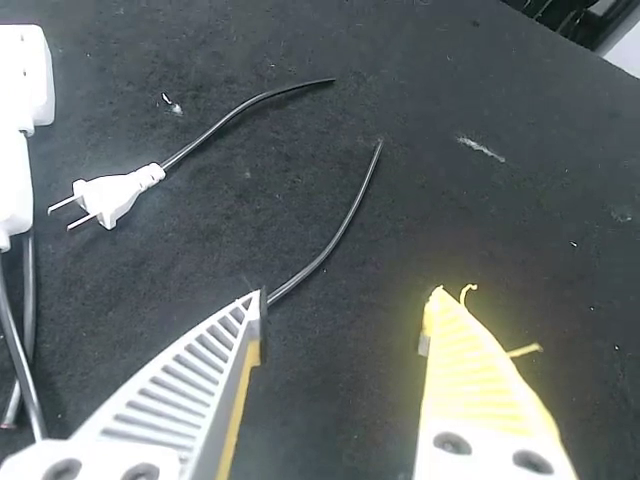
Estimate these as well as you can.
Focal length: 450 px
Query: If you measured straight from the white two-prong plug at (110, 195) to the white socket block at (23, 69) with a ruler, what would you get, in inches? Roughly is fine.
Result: Around 3 in.
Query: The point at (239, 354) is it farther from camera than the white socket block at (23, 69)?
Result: no
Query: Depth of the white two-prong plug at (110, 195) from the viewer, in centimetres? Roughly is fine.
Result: The white two-prong plug at (110, 195) sits about 21 cm away.
